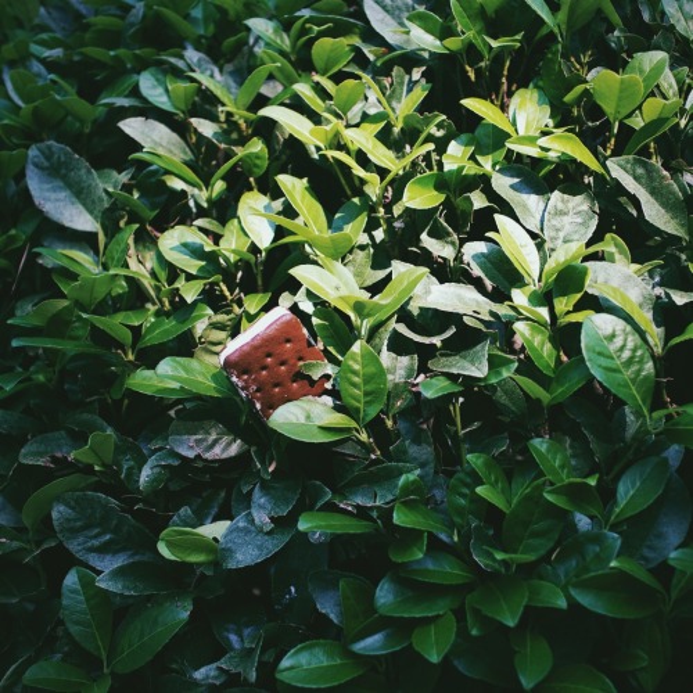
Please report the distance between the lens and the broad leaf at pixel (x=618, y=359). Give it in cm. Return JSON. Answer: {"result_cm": 58.3}
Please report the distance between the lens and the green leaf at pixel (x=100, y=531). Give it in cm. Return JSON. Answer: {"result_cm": 66.0}
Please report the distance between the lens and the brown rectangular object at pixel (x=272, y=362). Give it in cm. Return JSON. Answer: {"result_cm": 62.7}
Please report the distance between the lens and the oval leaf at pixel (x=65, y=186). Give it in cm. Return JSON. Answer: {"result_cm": 79.9}
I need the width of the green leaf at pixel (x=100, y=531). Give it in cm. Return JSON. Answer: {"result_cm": 4.0}
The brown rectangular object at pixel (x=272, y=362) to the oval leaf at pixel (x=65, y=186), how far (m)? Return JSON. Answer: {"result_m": 0.267}
